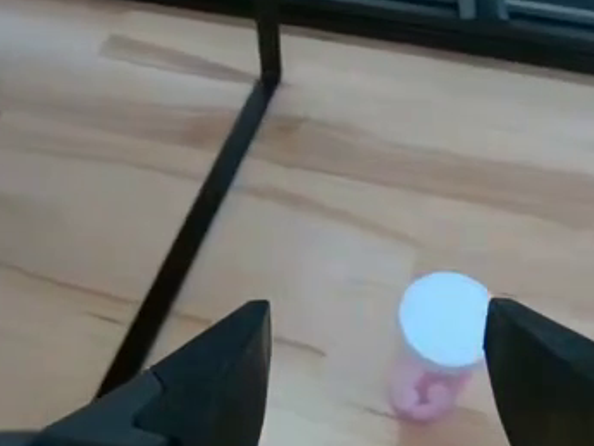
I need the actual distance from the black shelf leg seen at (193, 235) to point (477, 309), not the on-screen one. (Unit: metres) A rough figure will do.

0.13 metres

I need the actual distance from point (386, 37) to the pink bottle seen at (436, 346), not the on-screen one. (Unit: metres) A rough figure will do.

0.20 metres

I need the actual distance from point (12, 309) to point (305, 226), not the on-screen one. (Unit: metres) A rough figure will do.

0.12 metres

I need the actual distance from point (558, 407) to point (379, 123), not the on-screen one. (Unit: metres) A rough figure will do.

0.20 metres

